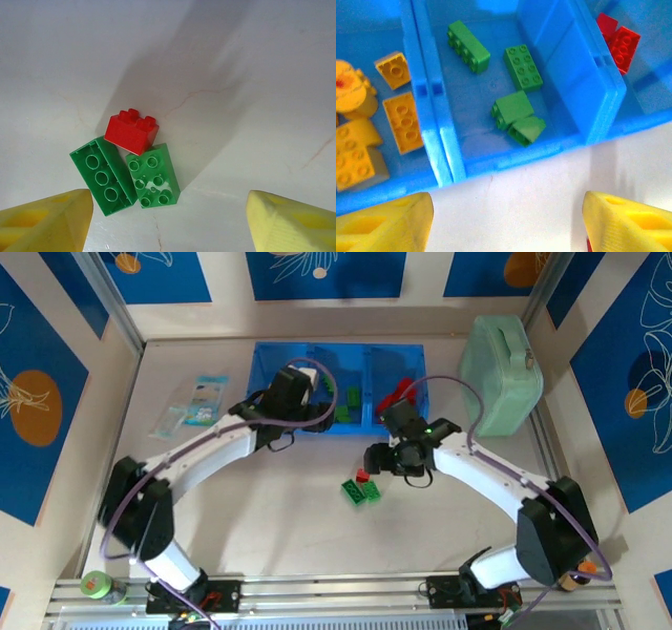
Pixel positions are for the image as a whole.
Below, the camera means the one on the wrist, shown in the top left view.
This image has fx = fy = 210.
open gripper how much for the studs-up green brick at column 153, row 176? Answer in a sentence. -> A gripper closing on the studs-up green brick at column 153, row 176 needs an opening of about 35 mm.
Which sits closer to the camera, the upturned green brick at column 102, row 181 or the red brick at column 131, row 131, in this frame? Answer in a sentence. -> Comparing the upturned green brick at column 102, row 181 with the red brick at column 131, row 131, the nearer to the camera is the red brick.
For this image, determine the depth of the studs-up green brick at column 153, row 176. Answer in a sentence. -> The camera sees the studs-up green brick at column 153, row 176 at a depth of 166 mm.
